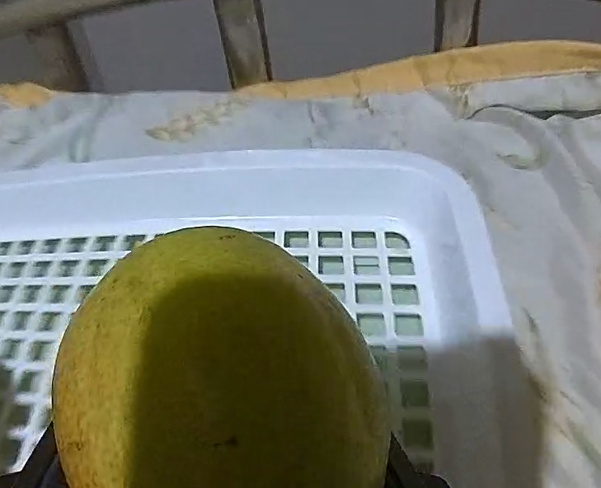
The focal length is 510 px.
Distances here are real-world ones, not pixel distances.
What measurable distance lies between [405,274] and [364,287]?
20 mm

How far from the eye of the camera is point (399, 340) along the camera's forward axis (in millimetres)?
198

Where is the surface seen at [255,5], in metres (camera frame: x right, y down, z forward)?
(-0.024, -0.153, 0.299)

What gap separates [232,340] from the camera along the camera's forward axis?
75 mm

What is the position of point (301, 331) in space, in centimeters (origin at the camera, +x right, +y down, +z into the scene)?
(0.0, 1.4, 8.0)

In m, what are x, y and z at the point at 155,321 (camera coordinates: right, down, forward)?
(-0.023, 0.012, 0.078)

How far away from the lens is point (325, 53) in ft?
1.130

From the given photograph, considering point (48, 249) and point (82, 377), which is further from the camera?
point (48, 249)

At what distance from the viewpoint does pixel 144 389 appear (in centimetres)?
7.2

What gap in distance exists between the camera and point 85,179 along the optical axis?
0.792 ft

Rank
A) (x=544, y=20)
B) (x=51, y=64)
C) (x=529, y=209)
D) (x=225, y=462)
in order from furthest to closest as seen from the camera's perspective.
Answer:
(x=51, y=64), (x=544, y=20), (x=529, y=209), (x=225, y=462)

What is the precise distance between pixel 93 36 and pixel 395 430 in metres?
0.345

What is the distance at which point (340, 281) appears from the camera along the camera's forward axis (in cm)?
21.9

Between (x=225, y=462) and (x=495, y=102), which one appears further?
(x=495, y=102)

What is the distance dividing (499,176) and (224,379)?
0.747 feet

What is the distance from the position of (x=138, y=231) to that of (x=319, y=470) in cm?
19.8

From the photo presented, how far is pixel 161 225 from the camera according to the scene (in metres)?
0.246

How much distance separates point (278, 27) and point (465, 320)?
244mm

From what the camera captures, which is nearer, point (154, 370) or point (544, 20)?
point (154, 370)

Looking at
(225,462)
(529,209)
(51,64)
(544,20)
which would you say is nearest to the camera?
(225,462)

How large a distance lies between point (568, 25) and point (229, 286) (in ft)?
1.093

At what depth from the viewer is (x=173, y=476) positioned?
67 mm

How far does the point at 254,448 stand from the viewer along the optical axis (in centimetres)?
6.8
